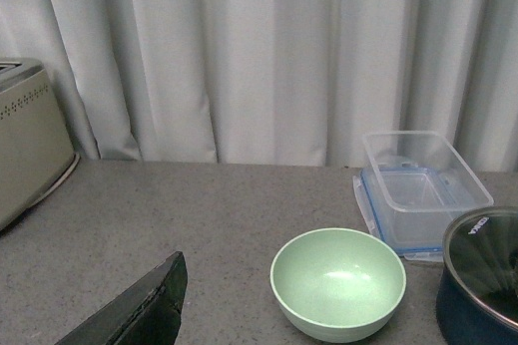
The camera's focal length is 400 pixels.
Operator: Measure the sideways offset of the lidded pot at pixel (479,327) from the jaws. (in meters)
Robot: Right: 0.137 metres
Operator: How far is the lidded pot at pixel (479,327) beyond where the jaws currently end, along the gripper axis, in meters?
Robot: Approx. 0.151 metres
Operator: Teleop check: in the wrist view, should I jog up or down to line up with the lidded pot at pixel (479,327), and how far, in meters?
Robot: Down: 0.216 metres
